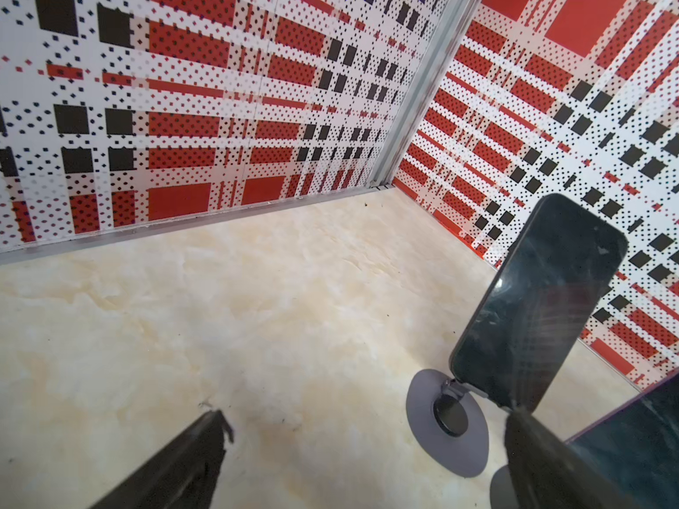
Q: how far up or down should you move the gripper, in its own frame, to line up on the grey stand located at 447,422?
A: 145 millimeters down
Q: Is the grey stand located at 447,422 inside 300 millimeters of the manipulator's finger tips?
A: yes
